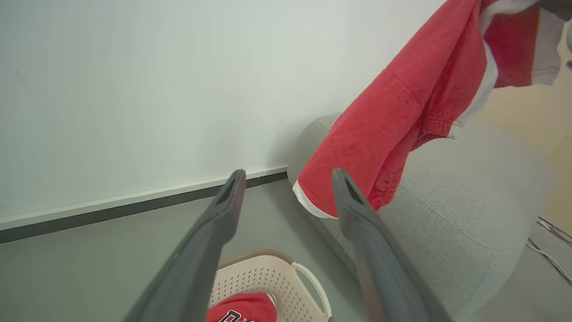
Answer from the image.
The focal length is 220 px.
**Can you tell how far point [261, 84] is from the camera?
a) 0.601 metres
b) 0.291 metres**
a)

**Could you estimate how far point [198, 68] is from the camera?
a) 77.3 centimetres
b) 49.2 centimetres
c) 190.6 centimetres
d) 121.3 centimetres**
b)

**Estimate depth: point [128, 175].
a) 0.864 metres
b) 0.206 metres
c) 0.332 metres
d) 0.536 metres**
d)

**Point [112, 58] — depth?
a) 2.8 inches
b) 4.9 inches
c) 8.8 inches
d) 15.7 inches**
d)

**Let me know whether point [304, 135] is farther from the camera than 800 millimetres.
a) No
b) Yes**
a)

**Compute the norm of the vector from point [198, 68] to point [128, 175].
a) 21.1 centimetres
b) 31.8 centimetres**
b)

